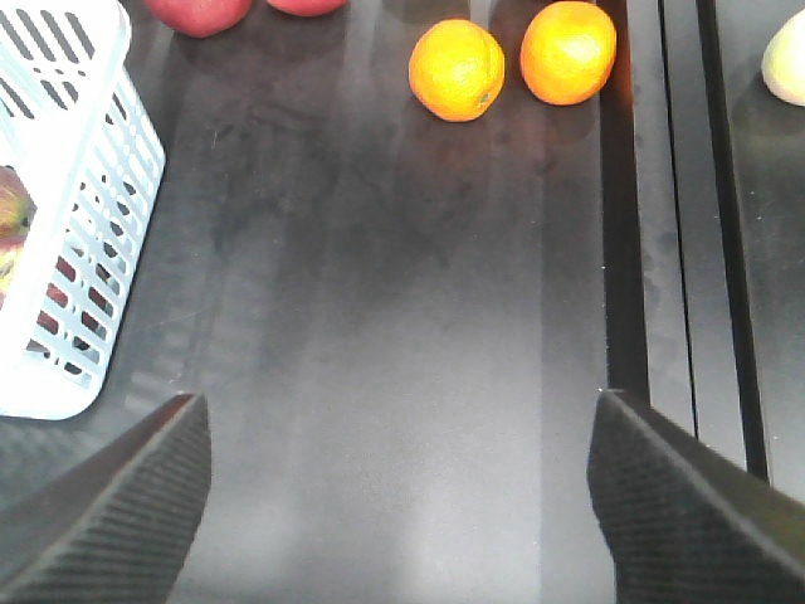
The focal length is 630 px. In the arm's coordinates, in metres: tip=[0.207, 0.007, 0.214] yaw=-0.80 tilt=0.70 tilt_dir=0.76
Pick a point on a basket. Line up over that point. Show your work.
Basket: at (107, 189)
Going straight down, the gripper lands at: (382, 481)
Gap right in the image ≈ -0.176 m
Gap up in the image ≈ 0.173 m
Image right, in the arm's axes = (cos(yaw), sin(yaw)) = (cos(-0.80), sin(-0.80)) = (0.697, -0.717)
Image up, in the arm's axes = (-sin(yaw), cos(yaw)) = (0.717, 0.697)
Move = gap right × image right + gap up × image up = -0.176 × (0.697, -0.717) + 0.173 × (0.717, 0.697) = (0.001, 0.247) m
New position = tip + move = (0.207, 0.007) + (0.001, 0.247) = (0.208, 0.254) m
Length of the move = √(0.001² + 0.247²) = 0.247 m
Lined up before the move (within 0.02 m)? 0.247 ≥ 0.02, so no
